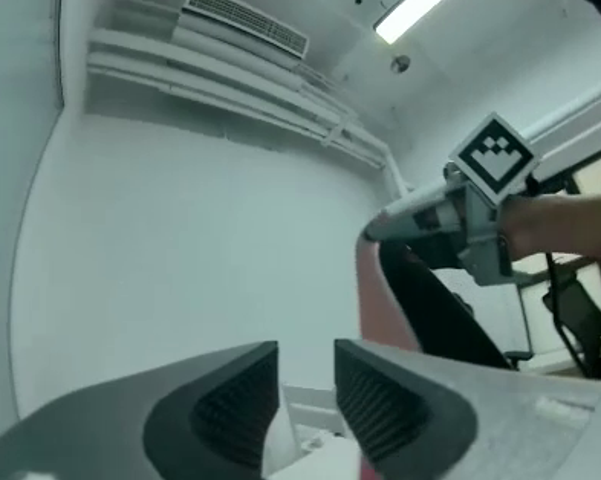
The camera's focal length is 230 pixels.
### camera to the point at x=170, y=196 distance pls
Roughly is fine. Tell me briefly.
Depth: 1.5 metres.

### Let me check the distance from the point at x=349, y=74 to the point at x=202, y=176. Roughly is fine. Tell me briefly.
About 2.1 metres apart.

### How far is the point at x=461, y=126 away from the point at x=170, y=196? Roughly is fine. Tell me briefly.
Just about 3.4 metres.

### Give me the range from the camera to the point at x=202, y=176. Roughly is fine. Tell me briefly.
1.7 metres from the camera.

### Give the depth of the point at x=461, y=126 relative to the camera. Roughly is fine. Tell me briefly.
It's 2.4 metres away.

### From this vantage point, how far off is the point at x=326, y=344? Roughly is fine. Tell me briefly.
That's 1.8 metres.

